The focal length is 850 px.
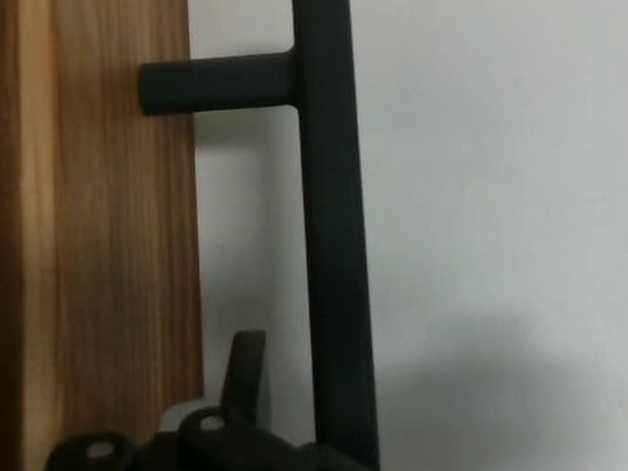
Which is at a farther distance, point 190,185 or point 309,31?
point 190,185

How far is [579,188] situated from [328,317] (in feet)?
0.308

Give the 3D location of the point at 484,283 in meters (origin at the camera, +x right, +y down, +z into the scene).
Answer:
(0.050, 0.014, 0.250)

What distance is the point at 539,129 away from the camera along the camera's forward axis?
256 millimetres

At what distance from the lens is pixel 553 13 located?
10.28 inches

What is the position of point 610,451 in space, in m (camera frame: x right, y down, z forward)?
(0.082, 0.060, 0.237)

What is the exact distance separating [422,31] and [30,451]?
180 mm

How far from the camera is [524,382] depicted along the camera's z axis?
0.800ft

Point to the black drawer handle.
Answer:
(334, 222)

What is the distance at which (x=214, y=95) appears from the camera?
210 millimetres

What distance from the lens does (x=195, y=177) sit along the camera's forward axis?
0.269 m

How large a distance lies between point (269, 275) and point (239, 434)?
0.133 metres

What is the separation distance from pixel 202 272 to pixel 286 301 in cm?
2.8

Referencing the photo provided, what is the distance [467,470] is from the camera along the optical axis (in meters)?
0.243

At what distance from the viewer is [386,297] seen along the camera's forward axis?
254mm

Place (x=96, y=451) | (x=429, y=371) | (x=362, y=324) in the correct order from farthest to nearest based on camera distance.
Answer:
(x=429, y=371) > (x=362, y=324) > (x=96, y=451)

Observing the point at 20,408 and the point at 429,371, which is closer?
the point at 20,408

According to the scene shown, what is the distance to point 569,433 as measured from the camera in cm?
24.0
